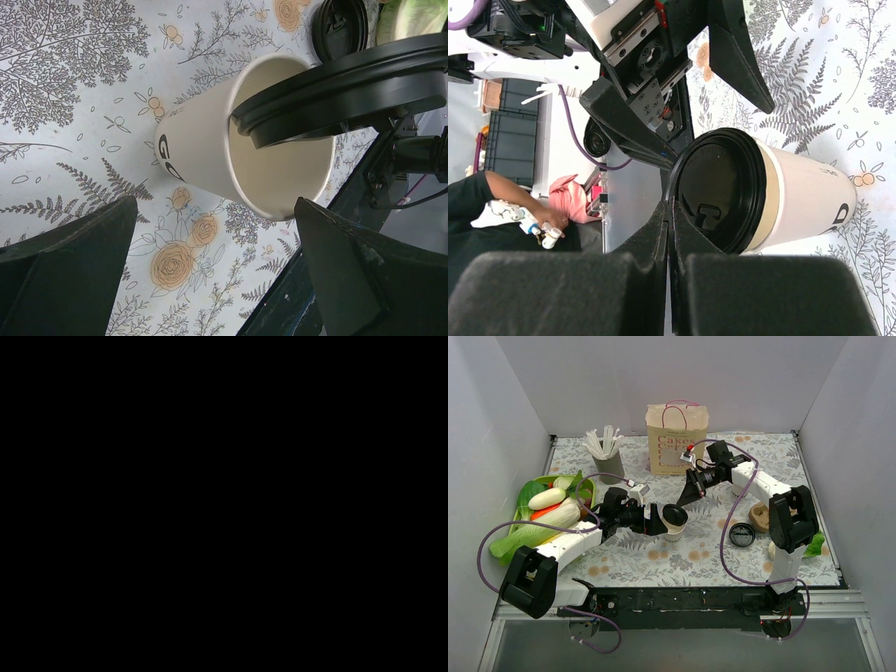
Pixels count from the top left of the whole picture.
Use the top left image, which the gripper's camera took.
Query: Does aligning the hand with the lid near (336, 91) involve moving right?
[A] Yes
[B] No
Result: [A] Yes
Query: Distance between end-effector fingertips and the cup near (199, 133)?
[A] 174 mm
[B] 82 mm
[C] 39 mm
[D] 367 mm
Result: [C] 39 mm
